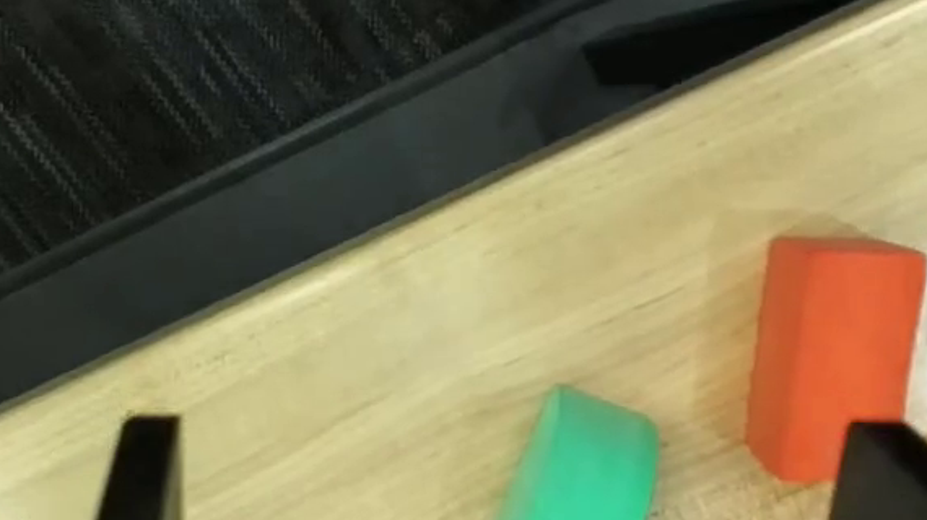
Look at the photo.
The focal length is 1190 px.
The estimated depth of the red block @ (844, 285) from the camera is 37.1 centimetres.
